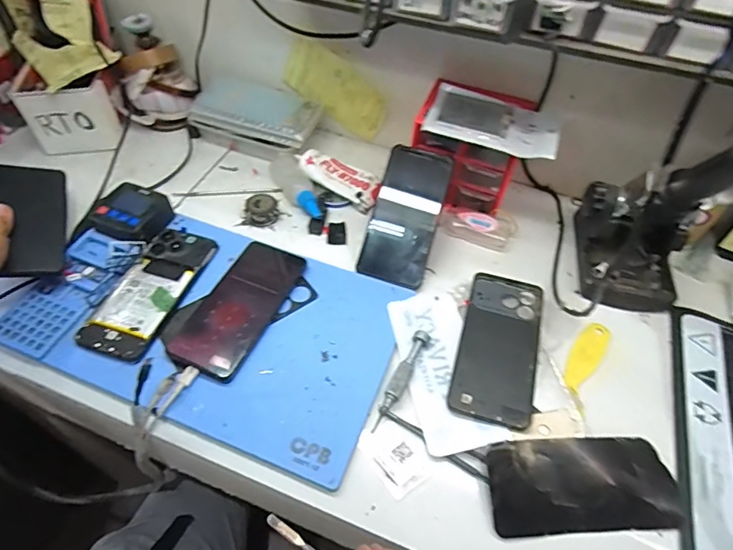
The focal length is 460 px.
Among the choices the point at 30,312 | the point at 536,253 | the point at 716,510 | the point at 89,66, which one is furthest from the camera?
the point at 89,66

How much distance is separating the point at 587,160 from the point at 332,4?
14.62 inches

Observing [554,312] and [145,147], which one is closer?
[554,312]

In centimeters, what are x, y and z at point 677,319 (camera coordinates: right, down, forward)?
(34.5, 4.9, 51.3)

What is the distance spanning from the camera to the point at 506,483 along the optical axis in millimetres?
386

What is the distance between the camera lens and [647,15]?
368 millimetres

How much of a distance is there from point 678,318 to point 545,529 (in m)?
0.290

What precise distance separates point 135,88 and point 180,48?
0.300 feet

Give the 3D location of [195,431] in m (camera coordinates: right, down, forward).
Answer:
(-0.151, 0.138, 0.408)

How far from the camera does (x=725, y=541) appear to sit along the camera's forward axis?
14.74 inches

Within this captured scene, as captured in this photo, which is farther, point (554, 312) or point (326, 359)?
point (554, 312)

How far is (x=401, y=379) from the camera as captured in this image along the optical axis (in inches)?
17.39

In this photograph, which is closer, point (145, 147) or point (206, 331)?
point (206, 331)

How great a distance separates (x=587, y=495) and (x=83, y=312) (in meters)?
0.510

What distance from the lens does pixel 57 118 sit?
610mm

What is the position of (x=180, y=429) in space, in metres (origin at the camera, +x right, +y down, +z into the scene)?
(-0.167, 0.139, 0.415)

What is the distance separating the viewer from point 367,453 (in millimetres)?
408

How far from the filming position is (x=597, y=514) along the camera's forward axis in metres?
0.383

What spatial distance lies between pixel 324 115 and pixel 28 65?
41.1 centimetres

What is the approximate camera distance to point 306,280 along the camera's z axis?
516 millimetres

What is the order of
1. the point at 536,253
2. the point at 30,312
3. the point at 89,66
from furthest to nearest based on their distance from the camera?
the point at 89,66, the point at 536,253, the point at 30,312

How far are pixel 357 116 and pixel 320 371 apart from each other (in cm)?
38.4

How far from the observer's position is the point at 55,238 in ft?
1.787
